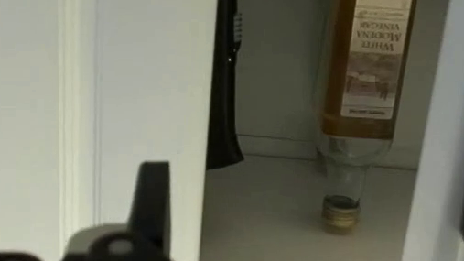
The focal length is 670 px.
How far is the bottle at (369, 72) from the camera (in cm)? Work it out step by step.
Physical size ≈ 5.7 cm
Endpoints: (326, 65), (402, 78)
Size in pixels = √((402 - 326)² + (78 - 65)²) = 77 px
Distance from the camera = focal length × physical size / size in pixels = 670 × 5.7 / 77 = 49.6 cm
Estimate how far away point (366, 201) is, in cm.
62.5
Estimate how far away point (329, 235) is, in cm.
55.9
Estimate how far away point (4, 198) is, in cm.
42.2
